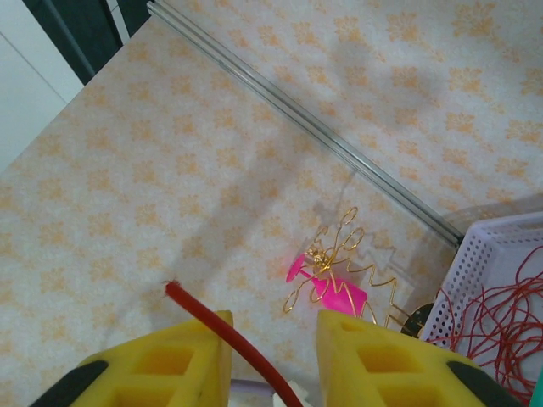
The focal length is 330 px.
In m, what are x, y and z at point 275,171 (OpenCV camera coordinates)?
(0.001, -0.070, 0.800)

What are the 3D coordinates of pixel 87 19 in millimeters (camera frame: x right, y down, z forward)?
(-1303, -1260, 2287)

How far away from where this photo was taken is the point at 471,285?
0.653 m

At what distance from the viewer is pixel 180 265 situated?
2.376ft

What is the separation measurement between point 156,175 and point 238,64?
1.064 ft

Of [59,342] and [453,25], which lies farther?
[59,342]

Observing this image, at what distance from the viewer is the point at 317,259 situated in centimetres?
67.1

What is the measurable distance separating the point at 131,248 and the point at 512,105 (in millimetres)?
731

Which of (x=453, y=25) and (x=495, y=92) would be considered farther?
(x=495, y=92)

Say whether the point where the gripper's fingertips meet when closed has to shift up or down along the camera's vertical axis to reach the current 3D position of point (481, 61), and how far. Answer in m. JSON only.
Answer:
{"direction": "up", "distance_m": 0.225}

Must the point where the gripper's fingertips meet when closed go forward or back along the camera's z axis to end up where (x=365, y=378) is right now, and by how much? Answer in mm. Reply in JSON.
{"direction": "back", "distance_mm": 35}

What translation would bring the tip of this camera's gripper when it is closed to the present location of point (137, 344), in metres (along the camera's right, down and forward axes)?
(-0.029, -0.005, -0.024)

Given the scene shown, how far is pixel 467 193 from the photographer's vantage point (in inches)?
27.76

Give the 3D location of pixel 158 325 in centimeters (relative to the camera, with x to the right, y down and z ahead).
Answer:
(-24.7, 26.3, 69.7)

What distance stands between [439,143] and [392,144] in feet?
0.358

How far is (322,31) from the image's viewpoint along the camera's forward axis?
57.0cm

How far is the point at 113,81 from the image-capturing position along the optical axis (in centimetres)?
74.6

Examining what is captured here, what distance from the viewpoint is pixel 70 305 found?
0.666m

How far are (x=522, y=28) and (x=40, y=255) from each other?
874mm

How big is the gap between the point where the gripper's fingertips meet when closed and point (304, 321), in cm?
72.0

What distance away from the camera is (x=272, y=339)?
746mm

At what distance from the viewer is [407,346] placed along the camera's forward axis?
0.069m

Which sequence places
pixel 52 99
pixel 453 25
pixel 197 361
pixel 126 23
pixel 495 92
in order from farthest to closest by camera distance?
1. pixel 126 23
2. pixel 52 99
3. pixel 495 92
4. pixel 453 25
5. pixel 197 361

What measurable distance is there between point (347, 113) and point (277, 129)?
18.0 cm

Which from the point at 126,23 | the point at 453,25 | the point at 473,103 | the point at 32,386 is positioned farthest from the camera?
the point at 126,23

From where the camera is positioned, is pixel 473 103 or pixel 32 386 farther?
pixel 32 386

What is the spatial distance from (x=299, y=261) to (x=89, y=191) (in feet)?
1.578
